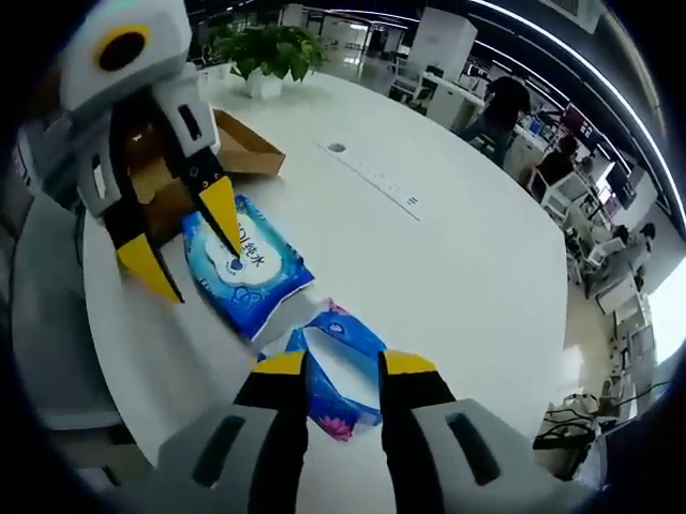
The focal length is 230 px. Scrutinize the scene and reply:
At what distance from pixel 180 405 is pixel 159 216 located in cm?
24.2

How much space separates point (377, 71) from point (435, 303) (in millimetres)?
5447

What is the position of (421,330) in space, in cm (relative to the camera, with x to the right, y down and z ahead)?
(10.2, 10.1, 27.1)

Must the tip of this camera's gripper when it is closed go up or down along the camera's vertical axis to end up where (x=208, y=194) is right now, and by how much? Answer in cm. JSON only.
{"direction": "up", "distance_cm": 8.9}

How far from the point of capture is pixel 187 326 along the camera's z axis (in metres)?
0.21

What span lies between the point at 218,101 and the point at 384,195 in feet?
2.37

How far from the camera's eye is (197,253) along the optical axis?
23.3 cm

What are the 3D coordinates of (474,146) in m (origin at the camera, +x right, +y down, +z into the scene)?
(1.702, -1.399, 2.350)

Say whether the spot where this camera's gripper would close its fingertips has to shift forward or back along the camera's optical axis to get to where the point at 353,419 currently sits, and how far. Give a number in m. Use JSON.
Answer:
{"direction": "forward", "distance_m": 0.035}

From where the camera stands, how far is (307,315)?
256 millimetres

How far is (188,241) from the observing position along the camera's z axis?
0.24 meters

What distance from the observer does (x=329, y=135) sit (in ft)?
1.67

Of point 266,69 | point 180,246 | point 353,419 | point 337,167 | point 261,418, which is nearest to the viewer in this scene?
point 261,418

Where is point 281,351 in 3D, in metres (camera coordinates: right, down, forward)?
(-0.060, 0.095, 0.197)

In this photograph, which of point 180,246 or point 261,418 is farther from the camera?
point 180,246

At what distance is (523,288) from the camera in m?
0.35

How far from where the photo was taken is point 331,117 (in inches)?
22.98

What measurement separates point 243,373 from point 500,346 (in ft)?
1.19

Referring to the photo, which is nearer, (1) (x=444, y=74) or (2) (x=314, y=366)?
(2) (x=314, y=366)

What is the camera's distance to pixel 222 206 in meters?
0.12

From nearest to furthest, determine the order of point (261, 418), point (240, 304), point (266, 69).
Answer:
point (261, 418) → point (240, 304) → point (266, 69)

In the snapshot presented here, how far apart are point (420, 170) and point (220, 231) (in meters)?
0.49

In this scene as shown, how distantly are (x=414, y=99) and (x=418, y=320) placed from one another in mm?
3295

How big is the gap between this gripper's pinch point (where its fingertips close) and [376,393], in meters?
0.08

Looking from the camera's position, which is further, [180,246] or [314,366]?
[180,246]

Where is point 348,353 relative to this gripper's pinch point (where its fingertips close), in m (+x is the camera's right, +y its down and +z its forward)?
(-0.007, 0.034, 0.059)

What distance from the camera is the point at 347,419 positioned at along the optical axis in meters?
0.17
